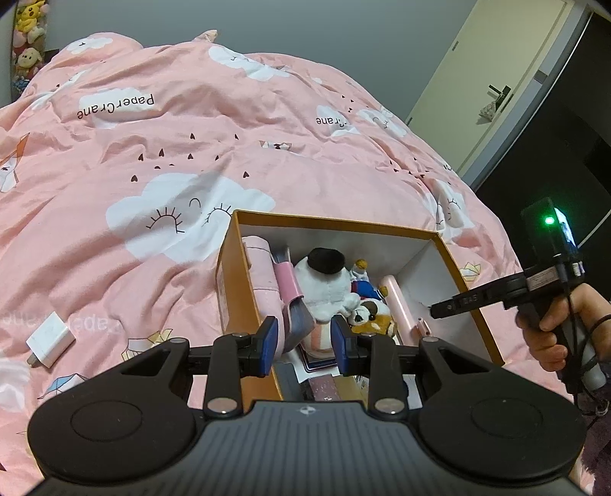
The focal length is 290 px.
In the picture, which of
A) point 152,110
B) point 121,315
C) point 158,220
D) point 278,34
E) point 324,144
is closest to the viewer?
point 121,315

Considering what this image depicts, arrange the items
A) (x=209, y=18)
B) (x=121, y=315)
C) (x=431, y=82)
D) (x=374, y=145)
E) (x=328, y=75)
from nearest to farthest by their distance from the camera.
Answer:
(x=121, y=315), (x=374, y=145), (x=328, y=75), (x=209, y=18), (x=431, y=82)

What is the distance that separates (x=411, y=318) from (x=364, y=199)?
211 mm

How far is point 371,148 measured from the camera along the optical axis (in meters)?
0.682

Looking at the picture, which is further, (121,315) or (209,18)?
(209,18)

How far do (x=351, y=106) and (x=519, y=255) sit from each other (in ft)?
5.346

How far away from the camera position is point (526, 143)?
4.823 feet

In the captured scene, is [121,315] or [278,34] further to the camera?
[278,34]

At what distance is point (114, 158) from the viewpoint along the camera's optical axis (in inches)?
14.17

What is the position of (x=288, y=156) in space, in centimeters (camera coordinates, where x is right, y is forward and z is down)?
(-3.5, 50.1, -18.1)

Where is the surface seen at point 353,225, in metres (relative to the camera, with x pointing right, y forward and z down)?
(0.053, 0.321, -0.034)

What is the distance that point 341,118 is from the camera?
72.0 cm

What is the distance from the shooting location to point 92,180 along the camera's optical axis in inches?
12.45

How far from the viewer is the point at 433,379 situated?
0.073 metres

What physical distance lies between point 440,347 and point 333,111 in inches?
29.83

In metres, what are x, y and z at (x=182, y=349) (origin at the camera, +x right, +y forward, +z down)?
(-0.043, 0.088, 0.033)

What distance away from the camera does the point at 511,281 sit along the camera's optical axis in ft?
0.658

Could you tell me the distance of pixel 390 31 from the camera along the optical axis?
163.7 cm

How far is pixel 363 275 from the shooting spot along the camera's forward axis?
1.213ft

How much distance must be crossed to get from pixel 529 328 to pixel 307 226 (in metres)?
0.252

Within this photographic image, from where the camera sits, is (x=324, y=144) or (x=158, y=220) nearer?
(x=158, y=220)

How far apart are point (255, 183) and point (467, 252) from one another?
0.407 m

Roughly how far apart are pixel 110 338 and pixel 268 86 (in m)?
0.629
